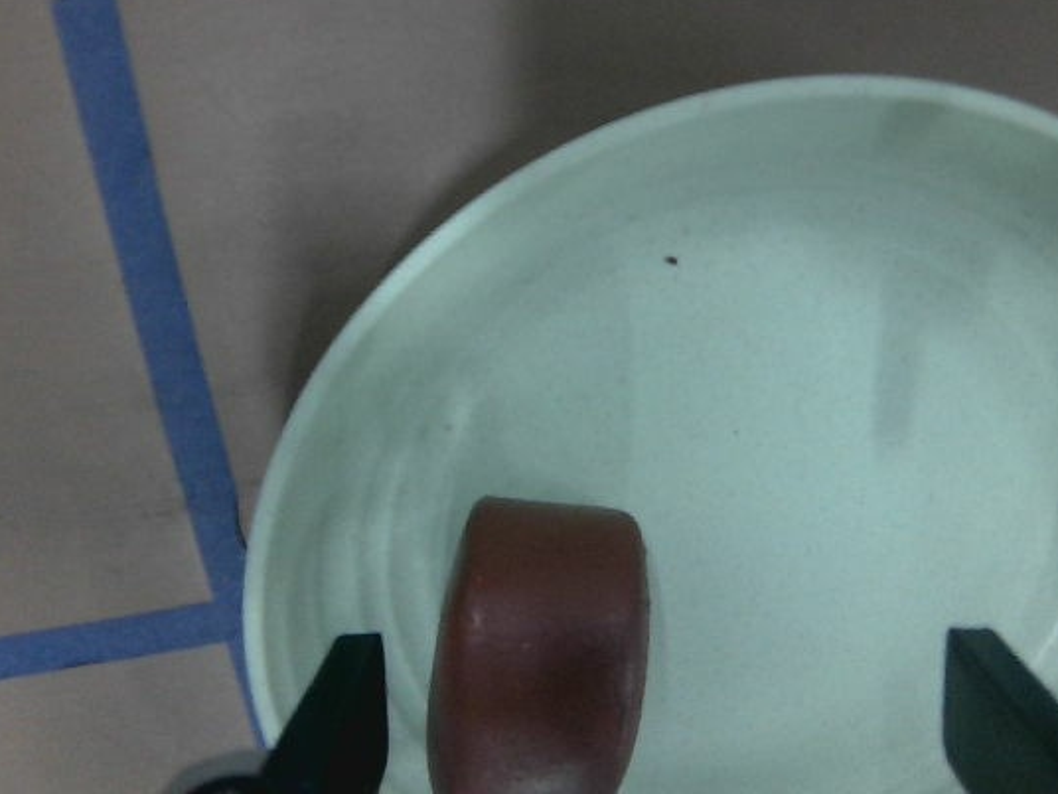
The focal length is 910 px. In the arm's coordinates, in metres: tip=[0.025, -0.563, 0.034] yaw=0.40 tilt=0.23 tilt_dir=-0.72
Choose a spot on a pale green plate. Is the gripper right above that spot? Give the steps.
Pale green plate: pixel (869, 334)
Going straight down, the gripper lands at: (658, 651)
Offset right in the picture ~ 0.048 m
Offset up in the picture ~ 0.046 m
Picture right, in the arm's axes = (cos(yaw), sin(yaw)) = (cos(0.40), sin(0.40)) = (0.921, 0.389)
Picture up, in the arm's axes = (-sin(yaw), cos(yaw)) = (-0.389, 0.921)
Move = offset right * picture right + offset up * picture up = 0.048 * (0.921, 0.389) + 0.046 * (-0.389, 0.921) = (0.026, 0.061) m
Goal = tip + move = (0.025, -0.563) + (0.026, 0.061) = (0.051, -0.502) m
Distance to move = sqrt(0.026**2 + 0.061**2) = 0.066 m
Lined up (within 0.02 m)? 0.066 >= 0.02, so no
